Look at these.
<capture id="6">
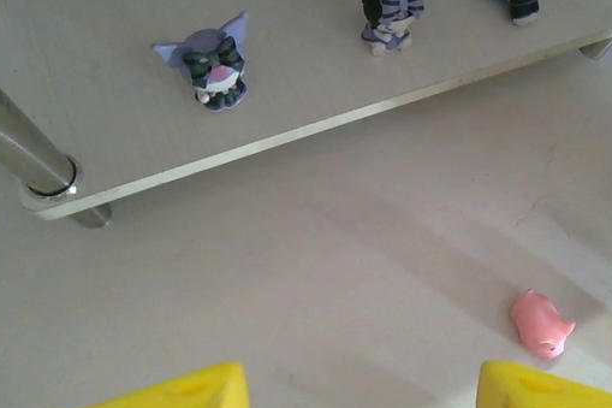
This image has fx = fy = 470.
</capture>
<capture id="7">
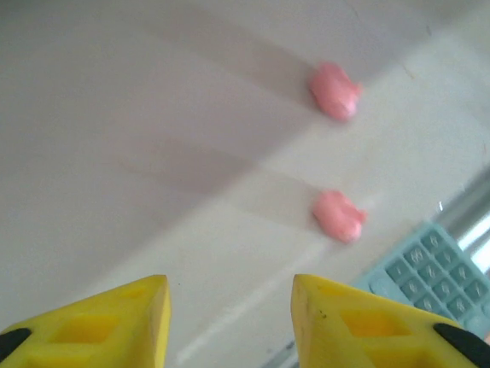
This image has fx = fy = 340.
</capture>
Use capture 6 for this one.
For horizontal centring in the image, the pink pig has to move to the left.
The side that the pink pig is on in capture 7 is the right.
